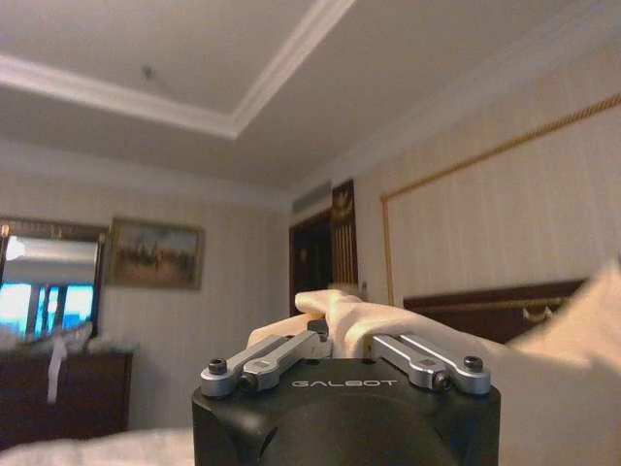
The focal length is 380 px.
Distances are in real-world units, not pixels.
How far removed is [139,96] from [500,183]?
93.98 inches

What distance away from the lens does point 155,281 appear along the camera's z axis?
334.9cm

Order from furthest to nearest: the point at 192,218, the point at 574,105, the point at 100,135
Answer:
the point at 192,218, the point at 100,135, the point at 574,105

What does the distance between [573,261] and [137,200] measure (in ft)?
10.778

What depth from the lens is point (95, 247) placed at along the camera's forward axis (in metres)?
3.144

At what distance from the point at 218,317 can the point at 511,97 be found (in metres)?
2.908

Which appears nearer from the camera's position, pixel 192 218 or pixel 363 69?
pixel 363 69

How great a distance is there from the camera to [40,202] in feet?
10.022

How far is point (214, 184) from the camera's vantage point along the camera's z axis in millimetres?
3839

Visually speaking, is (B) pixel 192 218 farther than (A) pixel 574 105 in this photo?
Yes

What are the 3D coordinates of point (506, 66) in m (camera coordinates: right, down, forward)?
(1.086, -0.972, 2.146)

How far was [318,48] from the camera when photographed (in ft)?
6.728

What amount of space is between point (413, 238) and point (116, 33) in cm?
215.7

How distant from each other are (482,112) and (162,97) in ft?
6.909

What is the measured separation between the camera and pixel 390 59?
2.176 meters

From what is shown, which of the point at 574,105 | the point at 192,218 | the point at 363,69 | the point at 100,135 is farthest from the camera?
the point at 192,218

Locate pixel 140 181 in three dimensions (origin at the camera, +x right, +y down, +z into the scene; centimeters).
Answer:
(-157.9, -52.3, 346.4)

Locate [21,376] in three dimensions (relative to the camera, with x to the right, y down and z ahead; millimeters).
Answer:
(-1870, 881, 2424)

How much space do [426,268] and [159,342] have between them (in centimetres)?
229.8

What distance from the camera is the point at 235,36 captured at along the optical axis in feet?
6.919

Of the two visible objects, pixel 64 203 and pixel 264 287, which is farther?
pixel 264 287

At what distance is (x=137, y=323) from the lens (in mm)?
3201

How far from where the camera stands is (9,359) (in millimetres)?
2412
